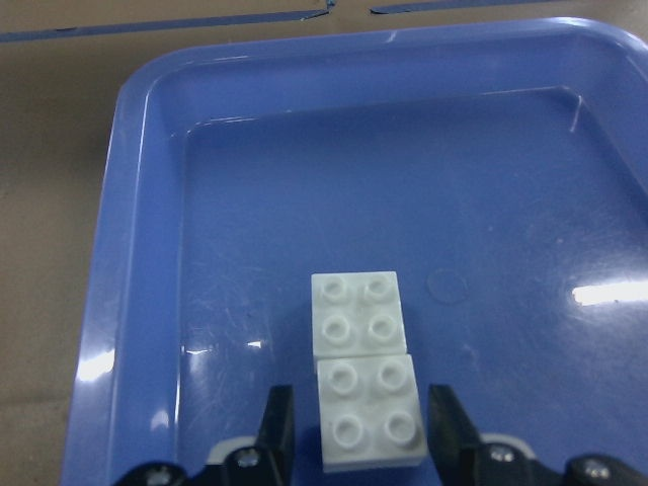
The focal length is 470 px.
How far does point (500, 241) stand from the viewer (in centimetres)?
20.7

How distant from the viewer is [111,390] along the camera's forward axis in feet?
0.467

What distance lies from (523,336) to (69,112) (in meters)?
0.256

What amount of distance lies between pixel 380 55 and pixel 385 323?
147 millimetres

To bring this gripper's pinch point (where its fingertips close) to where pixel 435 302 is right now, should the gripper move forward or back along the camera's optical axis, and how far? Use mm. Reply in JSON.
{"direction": "forward", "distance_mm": 31}

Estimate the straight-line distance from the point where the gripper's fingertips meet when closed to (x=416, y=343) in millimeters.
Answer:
37

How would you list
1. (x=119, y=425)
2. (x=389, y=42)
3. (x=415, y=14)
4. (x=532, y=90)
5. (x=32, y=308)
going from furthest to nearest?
(x=415, y=14)
(x=532, y=90)
(x=389, y=42)
(x=32, y=308)
(x=119, y=425)

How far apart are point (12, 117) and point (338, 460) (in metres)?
0.249

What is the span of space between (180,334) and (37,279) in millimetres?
71

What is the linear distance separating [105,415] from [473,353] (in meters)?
0.128

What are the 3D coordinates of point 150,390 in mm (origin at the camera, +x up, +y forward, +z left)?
(-51, 159, 61)

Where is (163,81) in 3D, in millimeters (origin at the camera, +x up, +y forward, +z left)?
(77, 226, 80)

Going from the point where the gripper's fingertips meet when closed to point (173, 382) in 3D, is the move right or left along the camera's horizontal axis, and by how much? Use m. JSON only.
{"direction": "left", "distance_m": 0.068}

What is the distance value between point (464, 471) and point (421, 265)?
0.094 meters

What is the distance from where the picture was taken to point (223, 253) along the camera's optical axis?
0.204 metres

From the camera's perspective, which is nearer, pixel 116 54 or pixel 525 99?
pixel 525 99

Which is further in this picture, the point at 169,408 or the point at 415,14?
the point at 415,14

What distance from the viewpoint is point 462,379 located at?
6.81 inches

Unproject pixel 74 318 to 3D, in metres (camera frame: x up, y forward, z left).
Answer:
(-0.032, 0.188, 0.103)

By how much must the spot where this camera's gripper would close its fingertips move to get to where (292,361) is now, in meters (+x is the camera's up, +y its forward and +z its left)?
(0.014, 0.017, 0.025)

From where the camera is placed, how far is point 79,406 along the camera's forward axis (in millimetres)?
139

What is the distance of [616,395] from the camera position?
169 millimetres

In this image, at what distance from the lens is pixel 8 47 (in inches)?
11.54

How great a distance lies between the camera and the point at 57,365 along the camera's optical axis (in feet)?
0.580

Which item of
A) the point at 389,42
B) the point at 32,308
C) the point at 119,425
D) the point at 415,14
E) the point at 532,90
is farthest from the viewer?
the point at 415,14

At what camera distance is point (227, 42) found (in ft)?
0.972
